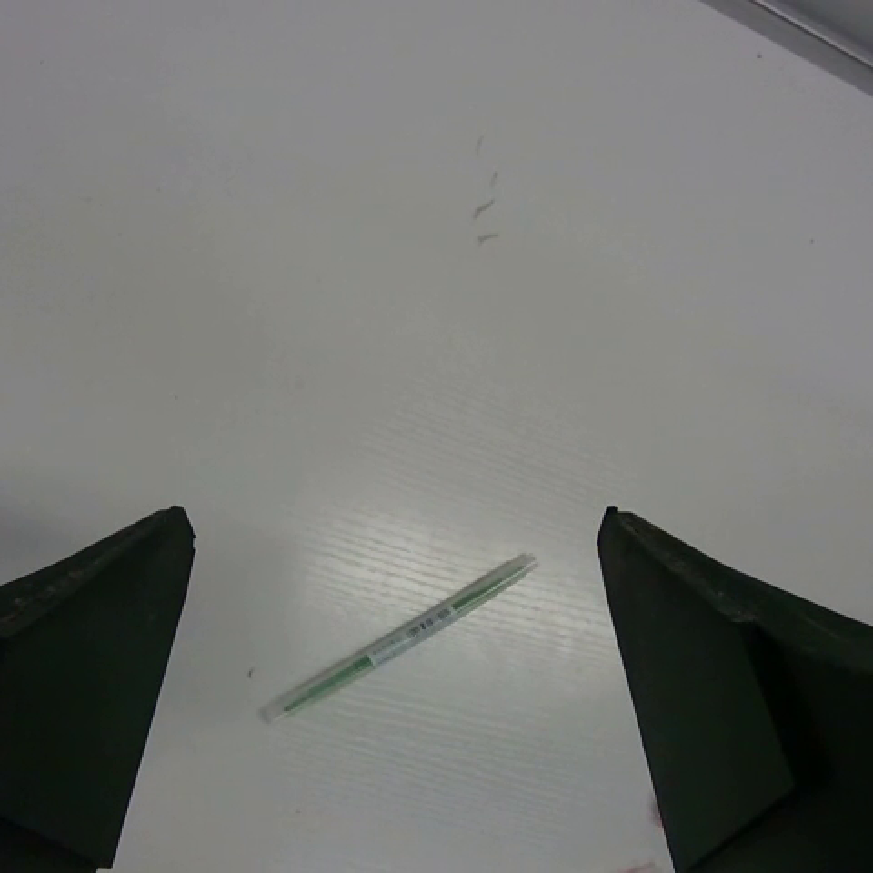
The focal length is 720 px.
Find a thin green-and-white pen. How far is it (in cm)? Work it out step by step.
Pixel: (441, 617)
Opposite edges: (266, 719), (535, 559)
Size in pixels = √((535 − 266)² + (719 − 559)²) = 313 px
True size ≈ 15.5 cm
Depth = focal length × true size / size in pixels = 720 × 15.5 / 313 = 35.7 cm
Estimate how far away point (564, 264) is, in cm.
41.4
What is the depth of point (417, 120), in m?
0.401
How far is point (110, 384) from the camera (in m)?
0.330
